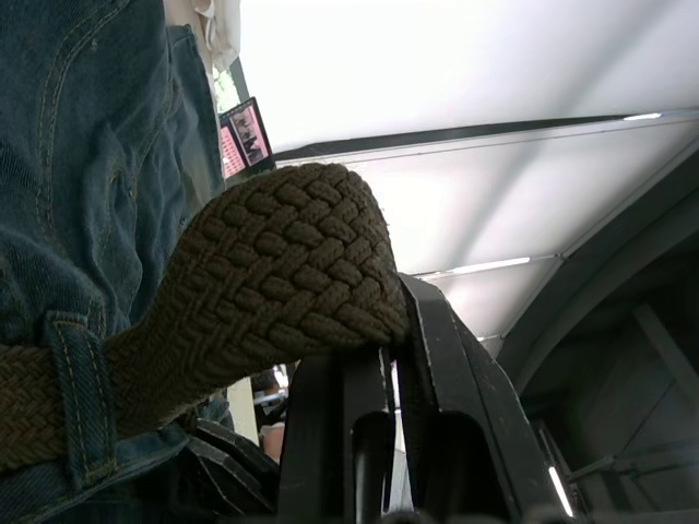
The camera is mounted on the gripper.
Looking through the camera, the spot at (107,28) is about 8.8 in away.
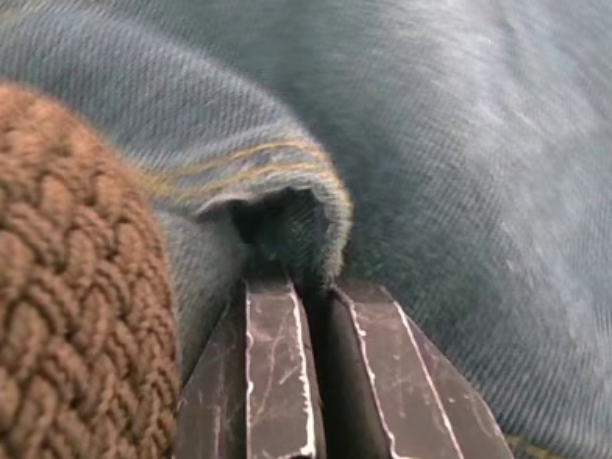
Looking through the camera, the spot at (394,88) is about 4.2 in away.
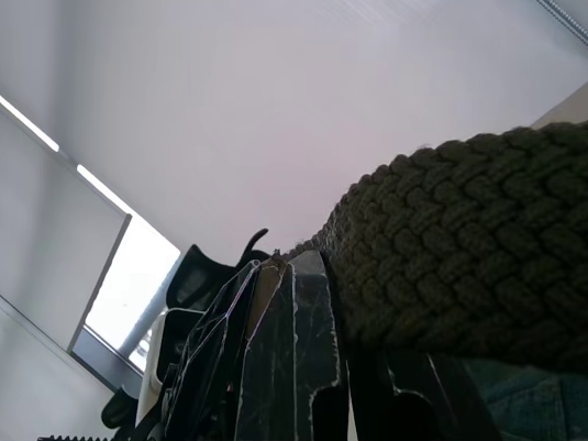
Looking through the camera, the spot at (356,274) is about 2.9 in away.
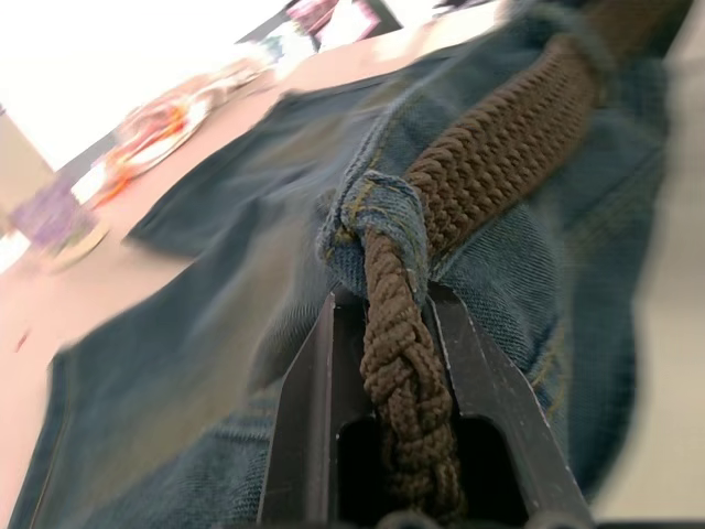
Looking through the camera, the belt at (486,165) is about 4.3 in away.
